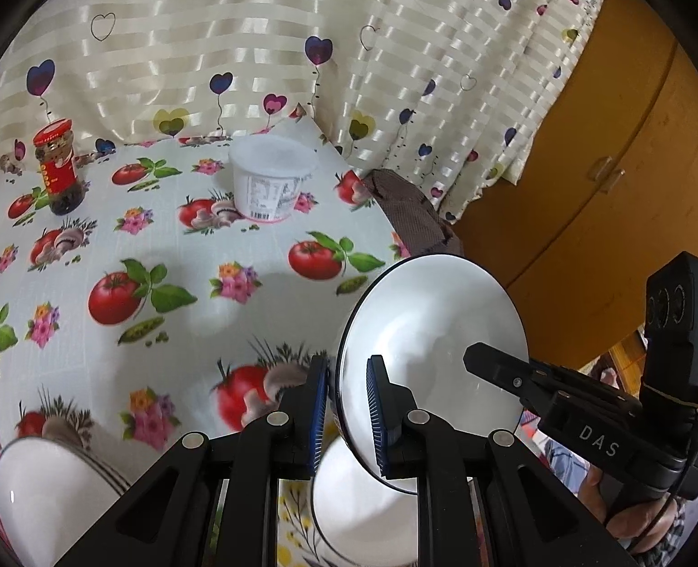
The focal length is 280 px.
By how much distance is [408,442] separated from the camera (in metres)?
0.071

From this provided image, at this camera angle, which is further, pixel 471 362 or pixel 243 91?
pixel 243 91

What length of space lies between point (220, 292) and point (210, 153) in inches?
12.27

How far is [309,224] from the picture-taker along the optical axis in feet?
1.266

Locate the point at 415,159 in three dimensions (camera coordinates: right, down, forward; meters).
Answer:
(0.205, -0.385, 0.788)

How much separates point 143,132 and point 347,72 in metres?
0.396

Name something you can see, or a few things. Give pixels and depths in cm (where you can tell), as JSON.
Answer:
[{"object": "table", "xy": [119, 242], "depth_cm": 25.4}, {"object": "white bowl", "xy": [432, 346], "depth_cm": 16.4}, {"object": "white lidded tub", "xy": [271, 183], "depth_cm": 30.3}, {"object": "yellow-flowered plate", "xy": [287, 546]}, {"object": "red-capped jar", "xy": [58, 169]}]

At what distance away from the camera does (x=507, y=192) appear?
0.796 m

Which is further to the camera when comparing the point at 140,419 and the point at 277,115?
the point at 277,115

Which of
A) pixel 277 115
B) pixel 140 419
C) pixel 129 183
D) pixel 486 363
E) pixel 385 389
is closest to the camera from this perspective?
pixel 385 389

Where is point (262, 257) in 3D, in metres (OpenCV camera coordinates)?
(-0.102, -0.031, 0.321)

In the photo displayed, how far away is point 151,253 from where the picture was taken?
265 mm

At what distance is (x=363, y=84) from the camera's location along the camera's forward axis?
0.484m

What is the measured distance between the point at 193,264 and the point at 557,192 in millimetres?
939

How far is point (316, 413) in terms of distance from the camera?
83 mm

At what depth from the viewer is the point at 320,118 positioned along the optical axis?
20.42 inches

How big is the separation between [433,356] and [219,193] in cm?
36.1

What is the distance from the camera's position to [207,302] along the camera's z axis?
0.259 meters
